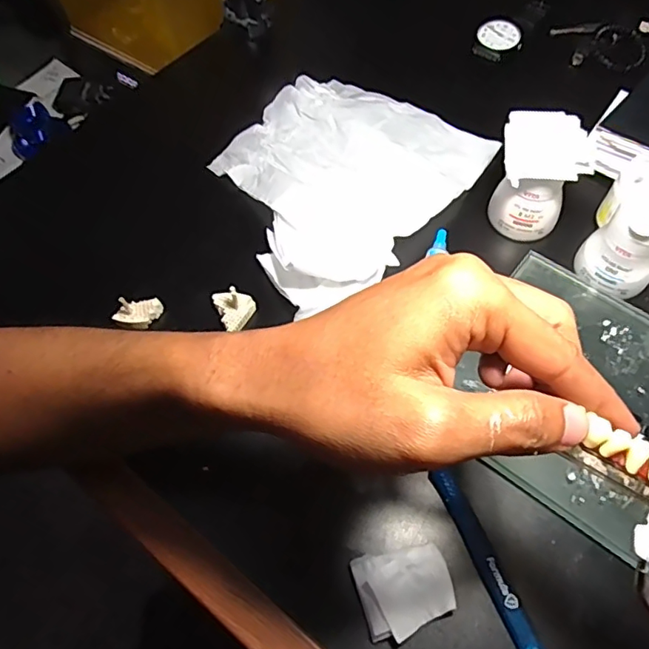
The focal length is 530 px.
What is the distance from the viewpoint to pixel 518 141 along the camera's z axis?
13.86 inches

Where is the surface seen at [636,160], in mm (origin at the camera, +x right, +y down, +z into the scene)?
(212, -111, 358)

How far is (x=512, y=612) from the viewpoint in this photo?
10.51 inches

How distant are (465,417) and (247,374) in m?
0.08

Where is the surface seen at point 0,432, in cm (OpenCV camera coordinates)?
(-14.8, 5.0, 24.8)

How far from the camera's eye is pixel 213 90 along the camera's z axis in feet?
1.77

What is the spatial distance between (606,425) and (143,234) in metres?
0.47

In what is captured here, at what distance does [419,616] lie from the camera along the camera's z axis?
268 millimetres

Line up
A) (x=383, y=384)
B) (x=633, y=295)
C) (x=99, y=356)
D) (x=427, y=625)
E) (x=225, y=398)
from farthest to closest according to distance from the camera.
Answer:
(x=633, y=295) → (x=427, y=625) → (x=99, y=356) → (x=225, y=398) → (x=383, y=384)

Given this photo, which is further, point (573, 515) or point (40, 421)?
point (573, 515)

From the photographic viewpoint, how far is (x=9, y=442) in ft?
0.82

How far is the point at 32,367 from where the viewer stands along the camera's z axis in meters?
0.24

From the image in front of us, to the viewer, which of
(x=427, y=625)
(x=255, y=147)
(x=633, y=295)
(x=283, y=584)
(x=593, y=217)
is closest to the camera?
(x=427, y=625)

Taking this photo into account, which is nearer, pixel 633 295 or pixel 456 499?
pixel 456 499

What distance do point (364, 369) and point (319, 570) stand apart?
178 millimetres

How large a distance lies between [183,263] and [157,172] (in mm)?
95

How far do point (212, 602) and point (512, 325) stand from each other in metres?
0.22

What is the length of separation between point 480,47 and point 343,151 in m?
0.16

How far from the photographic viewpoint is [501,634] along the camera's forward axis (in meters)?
0.27

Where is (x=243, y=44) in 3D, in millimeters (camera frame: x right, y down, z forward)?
(-79, -274, 537)

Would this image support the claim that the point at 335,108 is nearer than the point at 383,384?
No

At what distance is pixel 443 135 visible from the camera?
1.445ft

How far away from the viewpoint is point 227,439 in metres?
0.31
